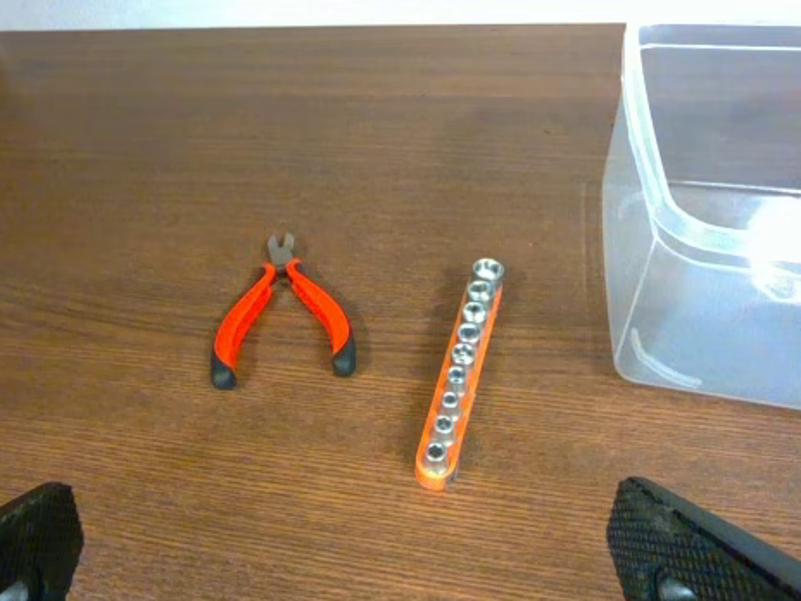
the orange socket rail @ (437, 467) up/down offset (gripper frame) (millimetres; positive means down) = 85
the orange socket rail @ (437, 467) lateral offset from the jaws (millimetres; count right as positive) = 37
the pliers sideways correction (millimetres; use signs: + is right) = -37
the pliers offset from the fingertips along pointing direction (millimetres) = 229
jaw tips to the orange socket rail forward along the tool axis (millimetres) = 107
